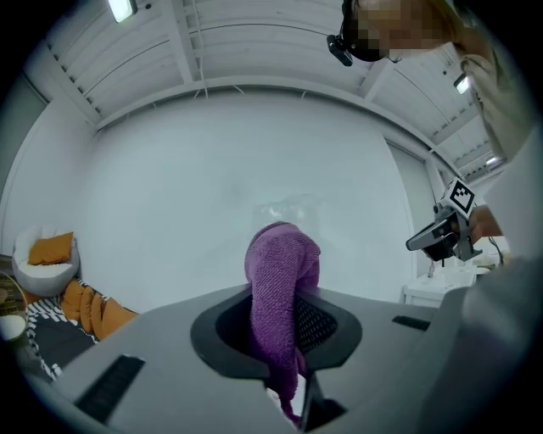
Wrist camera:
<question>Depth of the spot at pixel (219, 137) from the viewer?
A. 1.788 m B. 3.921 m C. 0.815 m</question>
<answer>C. 0.815 m</answer>
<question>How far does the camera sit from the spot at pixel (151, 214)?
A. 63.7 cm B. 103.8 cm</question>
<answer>A. 63.7 cm</answer>
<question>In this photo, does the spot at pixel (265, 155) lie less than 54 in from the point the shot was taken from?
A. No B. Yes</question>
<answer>B. Yes</answer>
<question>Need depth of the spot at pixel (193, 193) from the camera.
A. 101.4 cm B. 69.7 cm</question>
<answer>B. 69.7 cm</answer>
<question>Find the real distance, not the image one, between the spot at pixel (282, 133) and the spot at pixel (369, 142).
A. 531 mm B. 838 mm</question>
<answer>B. 838 mm</answer>
